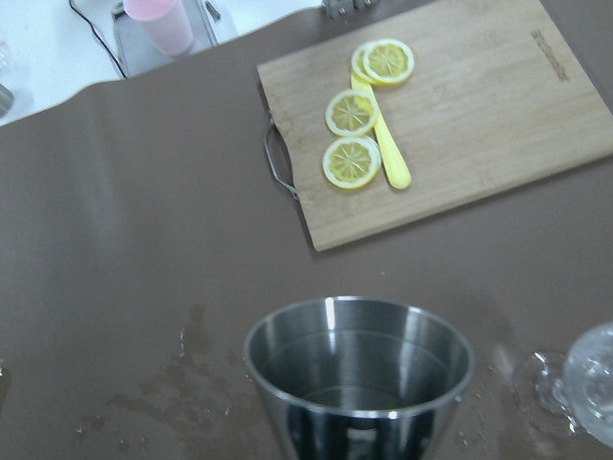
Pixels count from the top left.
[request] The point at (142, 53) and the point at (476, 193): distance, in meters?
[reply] It comes to 0.542 meters.
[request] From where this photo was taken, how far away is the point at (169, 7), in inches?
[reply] 24.2 inches, roughly.
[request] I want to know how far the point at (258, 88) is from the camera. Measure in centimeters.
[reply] Maybe 57.0 centimeters.
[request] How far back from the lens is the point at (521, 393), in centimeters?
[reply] I'd say 41.2 centimeters.
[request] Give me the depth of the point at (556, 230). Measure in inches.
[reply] It's about 17.9 inches away.
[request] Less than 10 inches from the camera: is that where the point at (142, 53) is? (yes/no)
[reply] no
